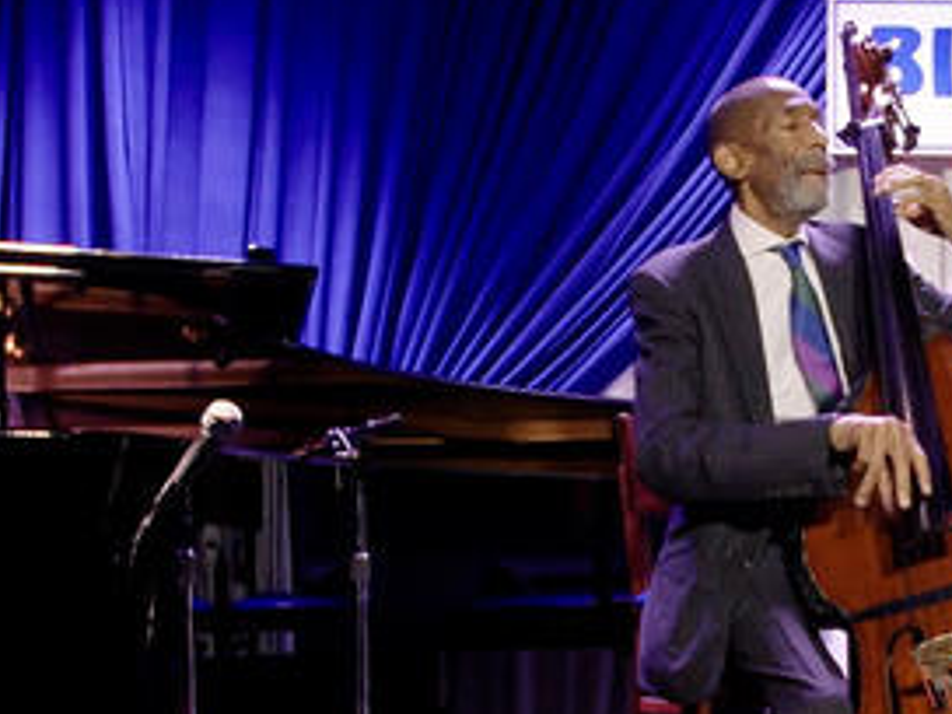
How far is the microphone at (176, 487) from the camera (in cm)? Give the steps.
Edge pixels: (241, 406), (126, 556)
Physical size across the view ≈ 25.1 cm
Size in pixels = √((241 - 126)² + (556 - 406)²) = 189 px
Focal length ≈ 1570 px
Depth = focal length · physical size / size in pixels = 1570 · 25.1 / 189 = 208.5 cm
